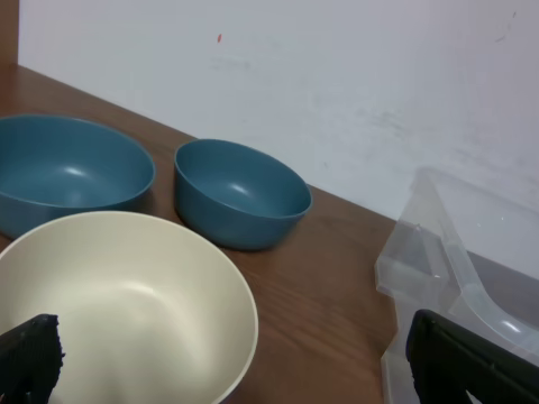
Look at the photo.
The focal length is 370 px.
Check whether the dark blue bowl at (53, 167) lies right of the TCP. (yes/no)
No
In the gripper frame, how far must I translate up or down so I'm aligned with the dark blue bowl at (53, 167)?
7.0 cm down
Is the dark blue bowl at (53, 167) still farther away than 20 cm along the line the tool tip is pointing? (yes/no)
Yes
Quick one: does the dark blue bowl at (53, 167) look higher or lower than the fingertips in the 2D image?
Higher
